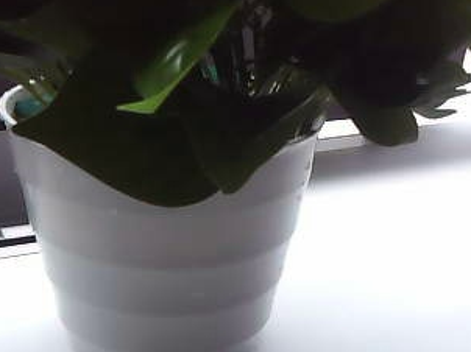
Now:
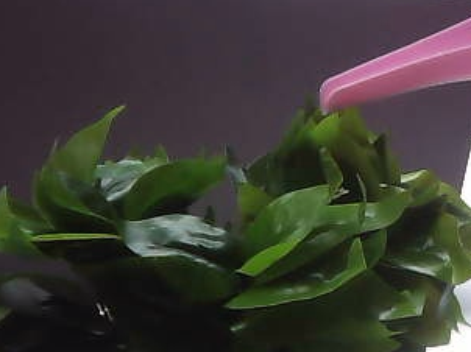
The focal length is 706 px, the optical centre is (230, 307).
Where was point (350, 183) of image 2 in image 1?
out of view
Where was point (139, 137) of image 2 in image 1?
out of view
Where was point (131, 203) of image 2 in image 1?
out of view
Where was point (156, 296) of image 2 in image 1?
out of view
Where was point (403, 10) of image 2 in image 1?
out of view
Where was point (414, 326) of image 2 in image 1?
out of view
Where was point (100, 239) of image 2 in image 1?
out of view
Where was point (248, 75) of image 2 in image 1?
out of view
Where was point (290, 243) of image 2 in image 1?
out of view
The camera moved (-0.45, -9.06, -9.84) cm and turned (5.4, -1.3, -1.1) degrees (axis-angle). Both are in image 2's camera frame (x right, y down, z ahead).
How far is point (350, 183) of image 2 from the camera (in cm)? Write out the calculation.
Same point in image 1: out of view, so can't triangulate
Depth by eye ≈ 35.7 cm
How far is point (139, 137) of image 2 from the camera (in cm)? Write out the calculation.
Same point in image 1: out of view, so can't triangulate
Depth by eye ≈ 67.3 cm
